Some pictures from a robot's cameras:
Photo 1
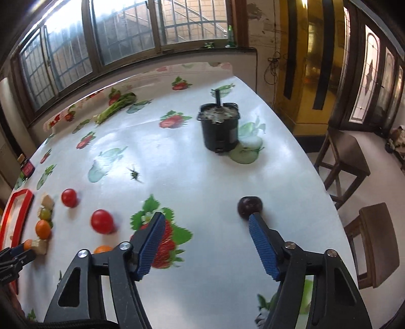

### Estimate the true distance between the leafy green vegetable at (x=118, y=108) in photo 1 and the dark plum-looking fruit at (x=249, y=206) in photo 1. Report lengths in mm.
Around 498 millimeters, point to point.

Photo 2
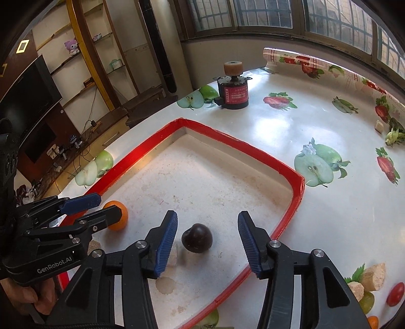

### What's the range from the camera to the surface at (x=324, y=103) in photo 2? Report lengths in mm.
Depth: 256 millimeters.

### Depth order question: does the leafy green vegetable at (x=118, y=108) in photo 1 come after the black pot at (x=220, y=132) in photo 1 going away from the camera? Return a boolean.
true

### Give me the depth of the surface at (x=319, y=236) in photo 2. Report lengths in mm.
Estimated at 119 millimeters.

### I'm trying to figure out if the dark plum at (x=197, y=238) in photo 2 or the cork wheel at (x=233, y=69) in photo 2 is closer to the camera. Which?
The dark plum is closer.

